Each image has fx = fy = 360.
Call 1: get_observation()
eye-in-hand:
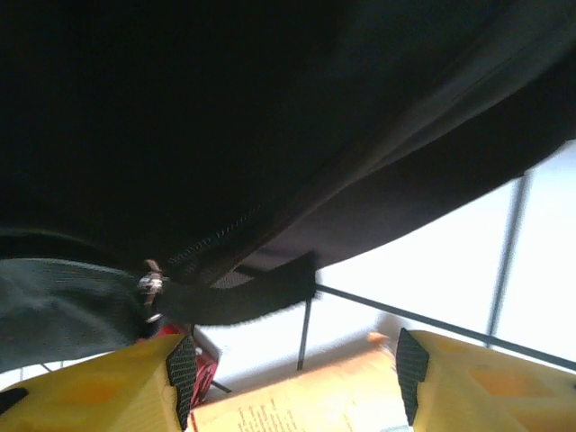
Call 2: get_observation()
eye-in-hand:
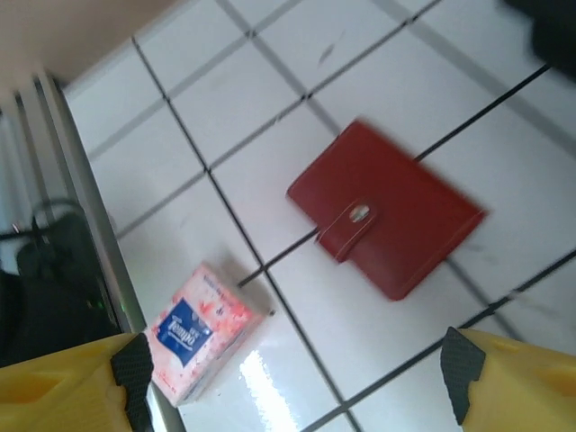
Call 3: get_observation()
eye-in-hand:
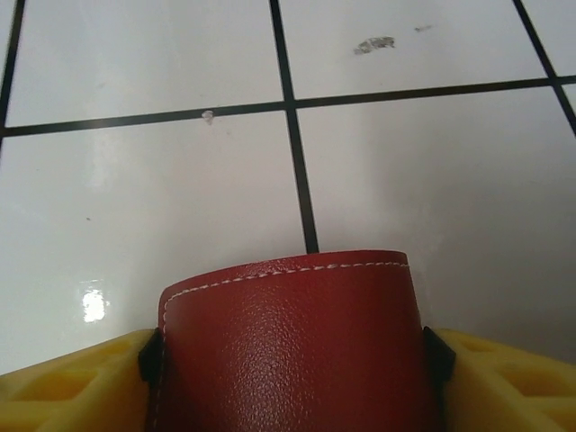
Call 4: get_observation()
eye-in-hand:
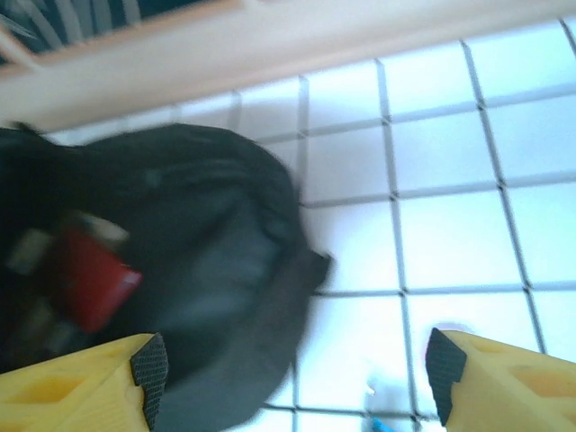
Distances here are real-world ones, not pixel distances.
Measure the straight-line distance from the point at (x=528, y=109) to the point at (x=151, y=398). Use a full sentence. From the point at (x=528, y=109) to the point at (x=151, y=398) it is 42.5 cm.
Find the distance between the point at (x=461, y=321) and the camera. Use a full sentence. The camera is separated from the point at (x=461, y=321) by 30.1 cm.
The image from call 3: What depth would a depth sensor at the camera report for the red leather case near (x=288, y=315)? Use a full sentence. The picture puts the red leather case near (x=288, y=315) at a depth of 7.1 cm.
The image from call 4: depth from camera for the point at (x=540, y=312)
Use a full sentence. The distance between the lens and the point at (x=540, y=312) is 28.6 cm.
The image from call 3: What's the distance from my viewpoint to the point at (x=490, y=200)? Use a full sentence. Relative to the camera, the point at (x=490, y=200) sits at a depth of 11.4 cm.
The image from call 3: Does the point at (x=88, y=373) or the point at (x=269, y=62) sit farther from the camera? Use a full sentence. When the point at (x=88, y=373) and the point at (x=269, y=62) are compared by camera distance, the farther is the point at (x=269, y=62).
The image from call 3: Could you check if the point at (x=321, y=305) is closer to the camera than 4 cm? nope
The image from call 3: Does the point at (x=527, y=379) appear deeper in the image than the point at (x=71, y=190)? nope
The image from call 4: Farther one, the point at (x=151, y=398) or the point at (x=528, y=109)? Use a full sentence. Out of the point at (x=151, y=398) and the point at (x=528, y=109), the one further from the camera is the point at (x=528, y=109).
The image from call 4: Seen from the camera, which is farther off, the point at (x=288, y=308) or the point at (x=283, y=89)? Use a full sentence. Ranking the point at (x=288, y=308) and the point at (x=283, y=89) by depth, the farther comes out as the point at (x=283, y=89).
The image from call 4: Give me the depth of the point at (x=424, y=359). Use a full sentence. The range from the camera to the point at (x=424, y=359) is 29.7 cm.
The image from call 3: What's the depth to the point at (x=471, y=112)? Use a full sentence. The distance from the camera to the point at (x=471, y=112) is 12.5 cm.
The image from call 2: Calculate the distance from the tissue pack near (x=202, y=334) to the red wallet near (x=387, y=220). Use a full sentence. distance from the tissue pack near (x=202, y=334) to the red wallet near (x=387, y=220) is roughly 13.3 cm
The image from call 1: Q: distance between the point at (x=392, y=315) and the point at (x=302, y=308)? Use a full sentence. The 3D distance between the point at (x=392, y=315) and the point at (x=302, y=308) comes to 5.8 cm.
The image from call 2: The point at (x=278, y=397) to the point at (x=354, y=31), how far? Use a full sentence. The distance separating the point at (x=278, y=397) and the point at (x=354, y=31) is roughly 28.1 cm.
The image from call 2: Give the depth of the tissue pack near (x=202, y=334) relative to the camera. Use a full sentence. Along the camera's viewing axis, the tissue pack near (x=202, y=334) is 21.6 cm out.
